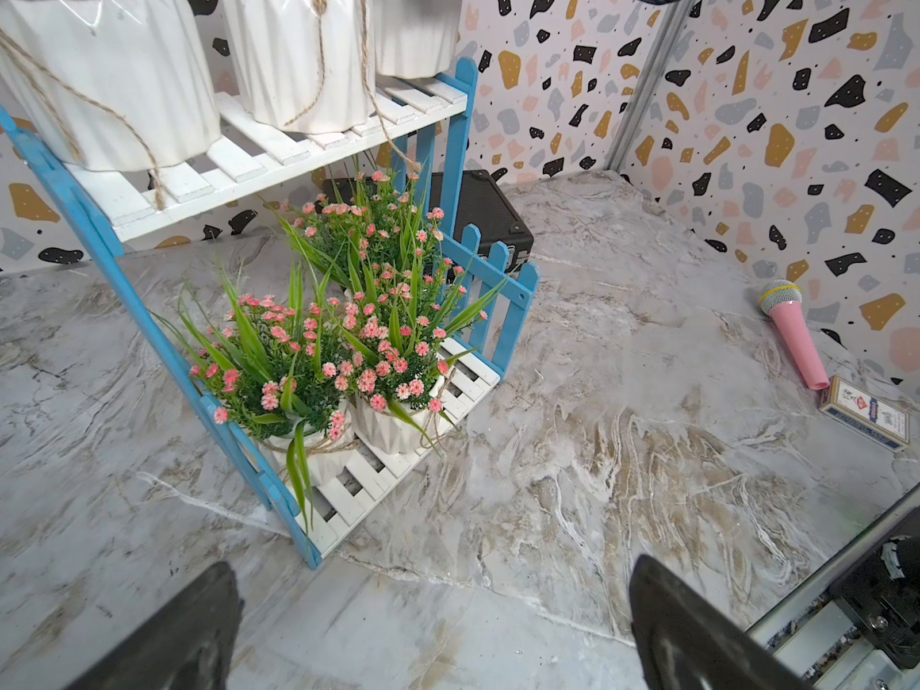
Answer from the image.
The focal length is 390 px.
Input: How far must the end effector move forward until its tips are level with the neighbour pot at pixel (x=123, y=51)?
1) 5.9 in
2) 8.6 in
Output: 1
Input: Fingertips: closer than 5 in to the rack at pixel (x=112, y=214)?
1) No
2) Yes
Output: 1
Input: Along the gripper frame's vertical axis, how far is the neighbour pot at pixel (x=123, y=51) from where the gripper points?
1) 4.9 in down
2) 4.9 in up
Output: 2
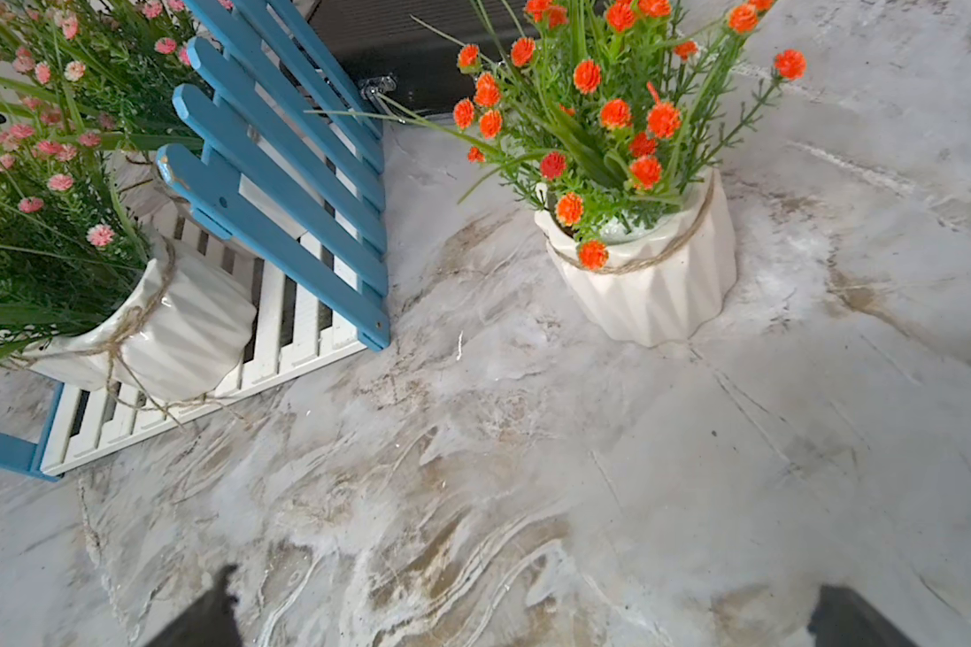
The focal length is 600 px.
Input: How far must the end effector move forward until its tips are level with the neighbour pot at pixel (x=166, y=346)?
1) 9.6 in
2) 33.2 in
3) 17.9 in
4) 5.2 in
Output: 1
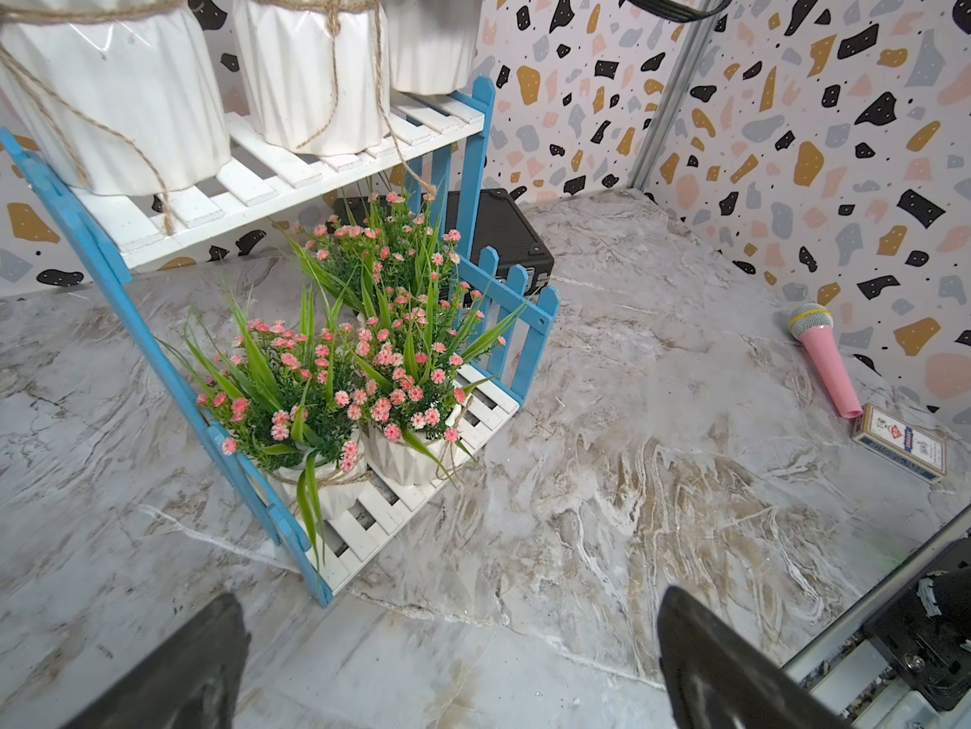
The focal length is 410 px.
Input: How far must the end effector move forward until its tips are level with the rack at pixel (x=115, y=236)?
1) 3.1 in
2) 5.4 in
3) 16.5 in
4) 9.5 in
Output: 2
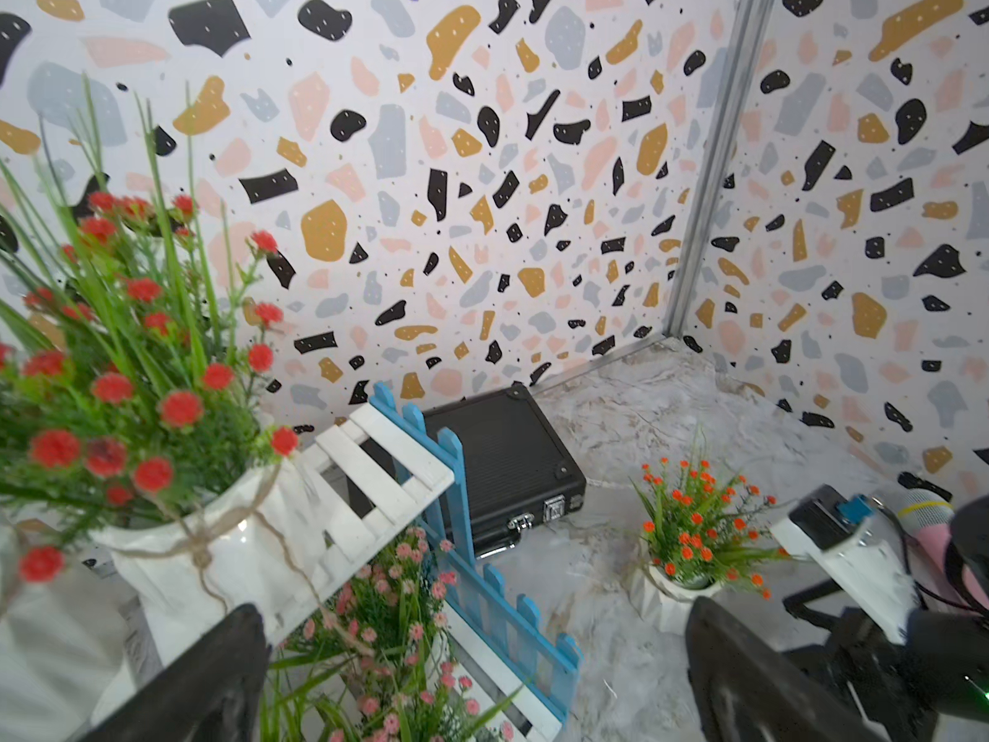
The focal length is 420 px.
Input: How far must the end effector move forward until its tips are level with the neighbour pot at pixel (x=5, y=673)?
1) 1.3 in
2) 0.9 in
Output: 1
